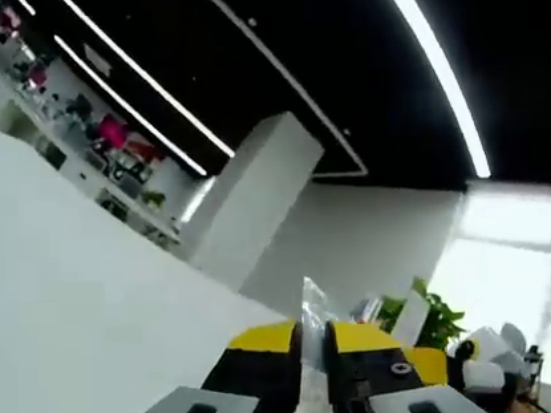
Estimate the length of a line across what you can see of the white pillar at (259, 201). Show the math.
Actual size ≈ 85.3 cm
Edge pixels: (220, 175), (283, 217)
Size in pixels = √((283 - 220)² + (217 - 175)²) = 76 px
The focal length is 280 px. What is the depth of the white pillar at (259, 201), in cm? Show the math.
Distance from the camera = focal length × actual size / size in pixels = 280 × 85.3 / 76 = 314.3 cm
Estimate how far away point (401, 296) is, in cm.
230.9
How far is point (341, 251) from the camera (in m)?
3.004
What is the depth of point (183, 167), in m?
4.710
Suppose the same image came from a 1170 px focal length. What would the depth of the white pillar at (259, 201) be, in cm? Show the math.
Distance from the camera = focal length × actual size / size in pixels = 1170 × 85.3 / 76 = 1313.2 cm
